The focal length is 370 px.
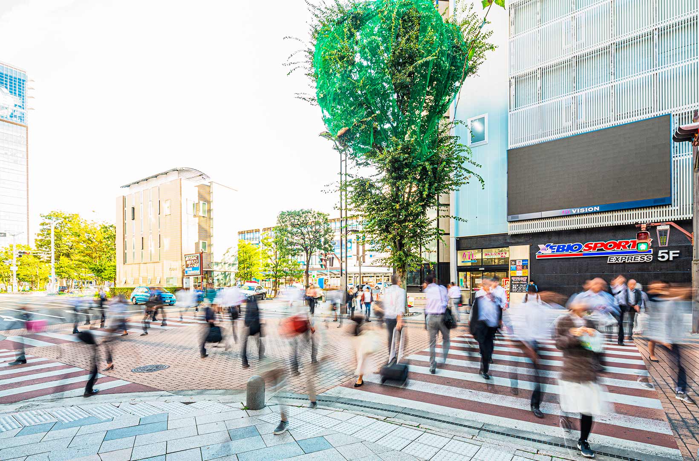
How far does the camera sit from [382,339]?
12.0 meters

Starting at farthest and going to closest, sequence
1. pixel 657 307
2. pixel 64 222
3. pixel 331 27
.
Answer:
pixel 64 222 > pixel 331 27 > pixel 657 307

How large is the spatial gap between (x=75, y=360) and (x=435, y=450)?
425 inches

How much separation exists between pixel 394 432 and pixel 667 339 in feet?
16.8

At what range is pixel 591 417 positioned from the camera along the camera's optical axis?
14.6ft

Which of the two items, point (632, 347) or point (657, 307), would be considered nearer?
point (657, 307)

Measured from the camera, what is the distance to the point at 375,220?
19.1 m

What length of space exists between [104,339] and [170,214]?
1589 inches

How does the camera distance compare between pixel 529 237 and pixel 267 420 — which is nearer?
pixel 267 420

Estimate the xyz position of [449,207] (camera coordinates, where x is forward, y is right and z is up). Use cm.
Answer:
(3225, 861, 200)

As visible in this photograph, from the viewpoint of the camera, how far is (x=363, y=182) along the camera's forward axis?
19500 millimetres

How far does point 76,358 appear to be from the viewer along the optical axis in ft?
36.3

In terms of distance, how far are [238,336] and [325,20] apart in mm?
15593

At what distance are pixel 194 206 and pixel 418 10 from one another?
118 feet

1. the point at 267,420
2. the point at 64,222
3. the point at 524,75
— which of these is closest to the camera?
the point at 267,420

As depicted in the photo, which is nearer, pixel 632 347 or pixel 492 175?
pixel 632 347

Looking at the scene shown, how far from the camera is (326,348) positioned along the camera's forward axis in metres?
11.6

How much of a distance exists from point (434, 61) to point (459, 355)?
1376cm

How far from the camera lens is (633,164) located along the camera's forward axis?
2311 cm

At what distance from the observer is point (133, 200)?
49781mm

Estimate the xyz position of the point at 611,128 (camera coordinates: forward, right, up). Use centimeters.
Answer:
(2388, 1672, 648)

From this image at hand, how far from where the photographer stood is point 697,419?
18.2 feet

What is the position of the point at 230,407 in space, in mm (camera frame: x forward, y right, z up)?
(6258, -1991, -2945)
